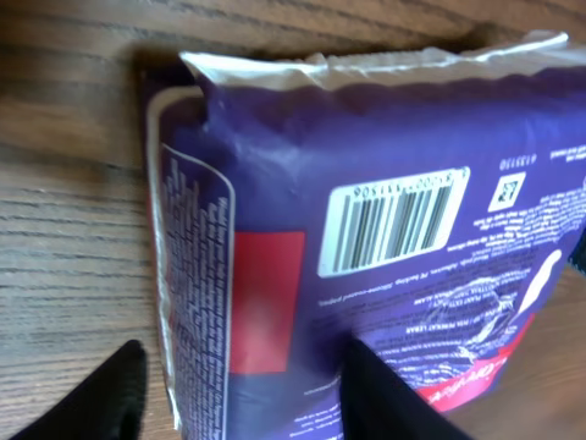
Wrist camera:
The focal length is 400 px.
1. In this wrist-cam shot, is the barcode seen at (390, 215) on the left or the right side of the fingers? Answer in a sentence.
Measured against the claw, the barcode seen at (390, 215) lies right.
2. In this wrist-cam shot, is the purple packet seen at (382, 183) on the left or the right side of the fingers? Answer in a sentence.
Measured against the claw, the purple packet seen at (382, 183) lies right.
